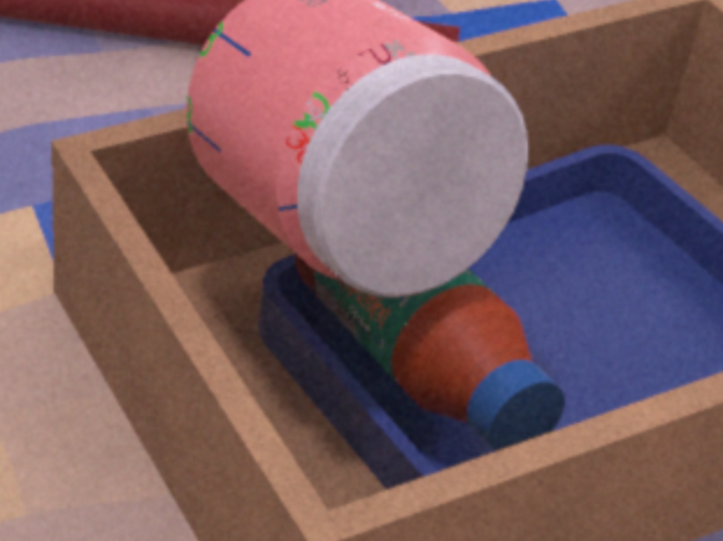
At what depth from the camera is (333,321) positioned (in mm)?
620

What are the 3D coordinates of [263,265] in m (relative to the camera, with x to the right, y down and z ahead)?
(-0.039, -0.002, 0.643)

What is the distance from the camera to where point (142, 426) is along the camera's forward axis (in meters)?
0.56

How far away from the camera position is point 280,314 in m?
0.59

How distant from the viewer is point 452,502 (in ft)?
1.55

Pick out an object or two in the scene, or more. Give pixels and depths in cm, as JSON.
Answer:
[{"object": "jar", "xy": [356, 135], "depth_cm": 49.3}]

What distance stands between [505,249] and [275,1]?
0.547ft

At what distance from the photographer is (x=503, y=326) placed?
0.55 metres

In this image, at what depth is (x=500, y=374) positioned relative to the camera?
1.754 feet

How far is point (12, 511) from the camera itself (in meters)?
0.54

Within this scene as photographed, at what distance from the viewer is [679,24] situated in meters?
0.69

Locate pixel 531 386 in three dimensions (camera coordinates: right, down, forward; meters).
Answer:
(0.055, 0.038, 0.530)
